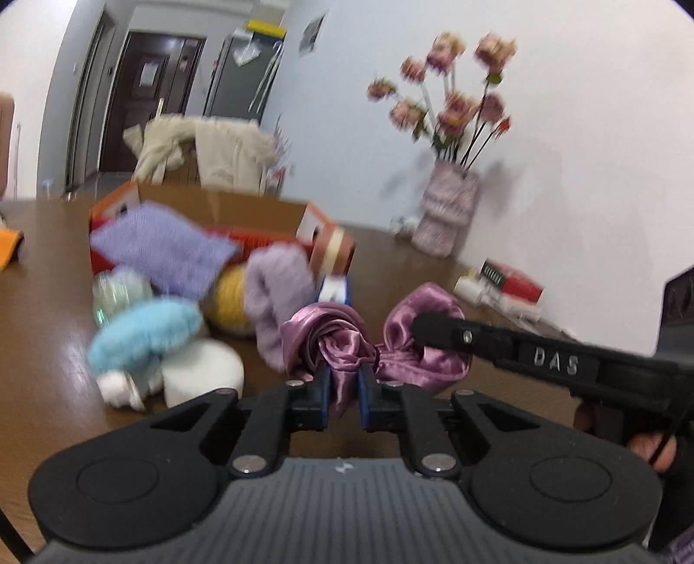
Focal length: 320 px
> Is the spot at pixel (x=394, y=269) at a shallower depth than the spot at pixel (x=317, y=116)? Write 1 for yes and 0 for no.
1
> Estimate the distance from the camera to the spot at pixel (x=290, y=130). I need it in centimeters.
198.9 centimetres
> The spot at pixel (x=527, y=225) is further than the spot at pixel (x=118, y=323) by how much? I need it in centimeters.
48.4 centimetres
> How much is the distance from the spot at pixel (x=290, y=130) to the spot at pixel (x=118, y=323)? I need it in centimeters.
213.1 centimetres
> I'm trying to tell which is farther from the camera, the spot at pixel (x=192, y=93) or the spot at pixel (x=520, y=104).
The spot at pixel (x=192, y=93)
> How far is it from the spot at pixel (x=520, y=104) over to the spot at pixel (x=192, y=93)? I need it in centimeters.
438.3 centimetres
